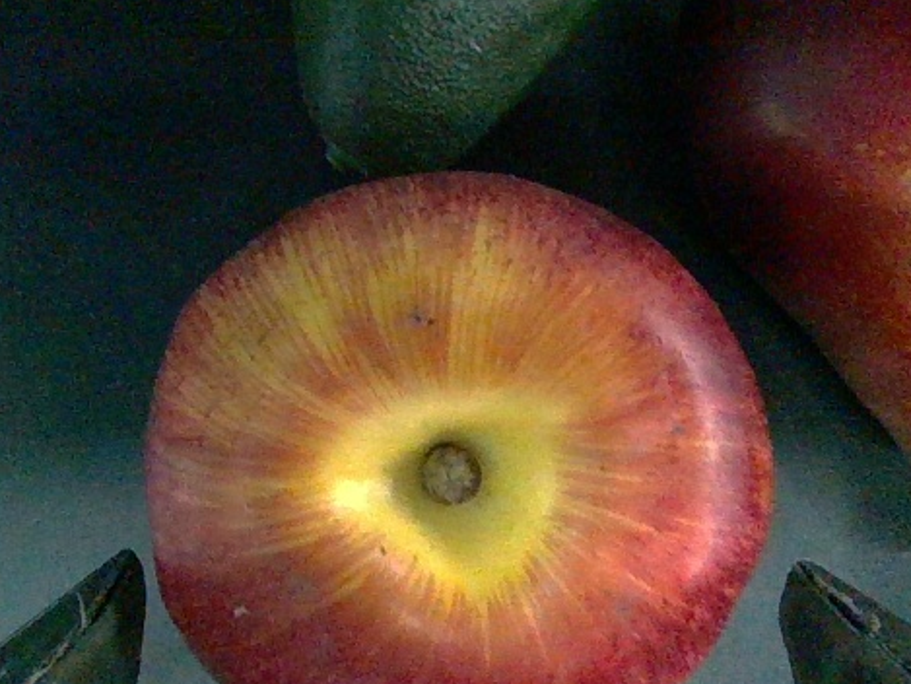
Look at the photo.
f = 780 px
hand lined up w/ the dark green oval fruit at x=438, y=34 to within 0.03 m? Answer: No.
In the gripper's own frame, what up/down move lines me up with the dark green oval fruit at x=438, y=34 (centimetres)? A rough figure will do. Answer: Up by 6 cm.
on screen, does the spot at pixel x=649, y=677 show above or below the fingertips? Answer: Below.
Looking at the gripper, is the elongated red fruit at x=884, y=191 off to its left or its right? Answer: Right.
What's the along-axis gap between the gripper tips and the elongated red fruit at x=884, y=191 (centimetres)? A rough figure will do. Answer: 3 cm.
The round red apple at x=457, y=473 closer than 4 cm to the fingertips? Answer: Yes.
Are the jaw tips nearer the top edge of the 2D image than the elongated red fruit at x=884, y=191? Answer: No.
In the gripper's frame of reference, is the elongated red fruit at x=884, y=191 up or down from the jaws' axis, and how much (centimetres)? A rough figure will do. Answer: Up by 4 cm.
